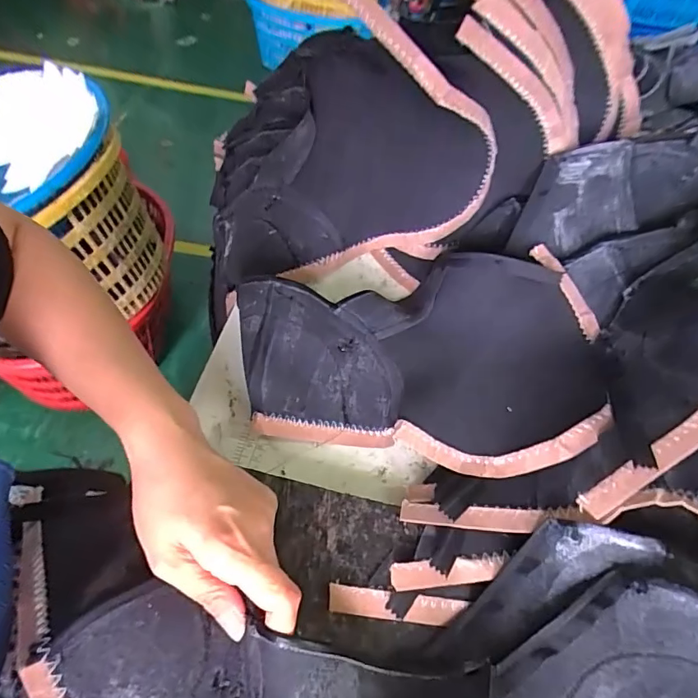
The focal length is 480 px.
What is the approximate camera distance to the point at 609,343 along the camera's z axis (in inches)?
15.39

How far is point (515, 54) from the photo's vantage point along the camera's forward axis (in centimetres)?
37.6

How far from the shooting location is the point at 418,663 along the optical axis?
28.3 cm

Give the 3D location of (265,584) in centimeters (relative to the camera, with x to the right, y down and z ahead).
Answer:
(-4.5, 12.7, 25.7)

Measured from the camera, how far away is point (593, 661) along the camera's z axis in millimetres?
268

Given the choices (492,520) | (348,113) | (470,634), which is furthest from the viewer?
(348,113)

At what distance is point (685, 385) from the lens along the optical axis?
31.7 cm

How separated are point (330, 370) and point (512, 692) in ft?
0.814

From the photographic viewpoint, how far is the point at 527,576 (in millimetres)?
302

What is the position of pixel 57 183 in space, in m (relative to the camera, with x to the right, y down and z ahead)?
(-0.516, -0.293, 0.848)

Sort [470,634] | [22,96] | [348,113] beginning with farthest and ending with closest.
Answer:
1. [22,96]
2. [348,113]
3. [470,634]

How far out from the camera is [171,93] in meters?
2.382

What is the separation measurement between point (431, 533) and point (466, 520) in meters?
0.026

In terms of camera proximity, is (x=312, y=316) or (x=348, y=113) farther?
(x=348, y=113)

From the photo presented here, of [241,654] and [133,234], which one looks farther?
[133,234]

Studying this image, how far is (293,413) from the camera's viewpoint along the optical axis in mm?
382

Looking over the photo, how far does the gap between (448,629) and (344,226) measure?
479mm

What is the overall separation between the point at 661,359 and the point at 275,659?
0.323 metres

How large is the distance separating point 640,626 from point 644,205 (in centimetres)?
35.3

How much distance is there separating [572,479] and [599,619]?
0.086m

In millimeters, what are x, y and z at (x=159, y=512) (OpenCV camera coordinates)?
(-109, 94, 273)

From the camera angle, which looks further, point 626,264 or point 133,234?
point 133,234

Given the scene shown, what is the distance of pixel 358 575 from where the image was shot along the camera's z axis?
0.318 m
